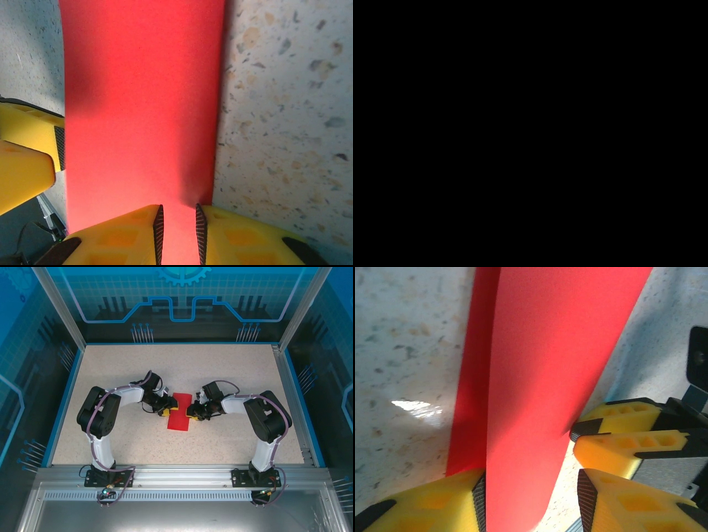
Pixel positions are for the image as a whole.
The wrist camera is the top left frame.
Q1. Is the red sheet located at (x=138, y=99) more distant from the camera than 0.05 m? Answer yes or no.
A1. yes

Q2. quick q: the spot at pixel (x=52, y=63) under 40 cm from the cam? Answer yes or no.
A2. yes

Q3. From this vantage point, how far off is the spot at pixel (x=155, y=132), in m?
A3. 0.088

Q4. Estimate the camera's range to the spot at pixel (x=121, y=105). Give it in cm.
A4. 9.7

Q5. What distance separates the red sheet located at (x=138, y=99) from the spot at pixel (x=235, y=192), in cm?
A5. 5.2

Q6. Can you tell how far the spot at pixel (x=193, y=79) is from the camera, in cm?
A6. 6.9

